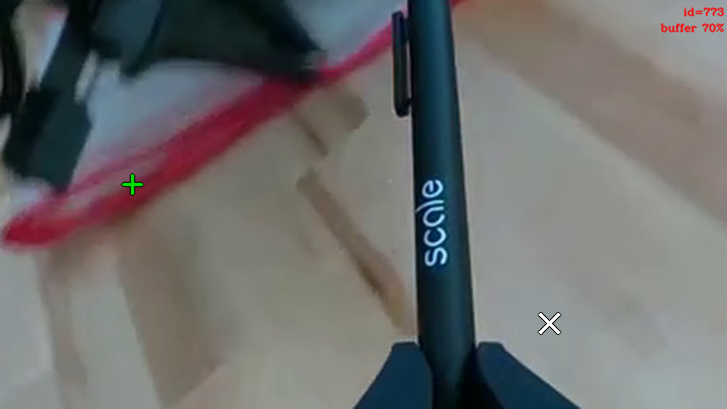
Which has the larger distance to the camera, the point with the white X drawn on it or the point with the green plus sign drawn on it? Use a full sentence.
Between the point with the white X drawn on it and the point with the green plus sign drawn on it, the more distant from the lens is the point with the green plus sign drawn on it.

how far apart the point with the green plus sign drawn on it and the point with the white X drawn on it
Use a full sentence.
The straight-line distance between the point with the green plus sign drawn on it and the point with the white X drawn on it is 22.5 centimetres.

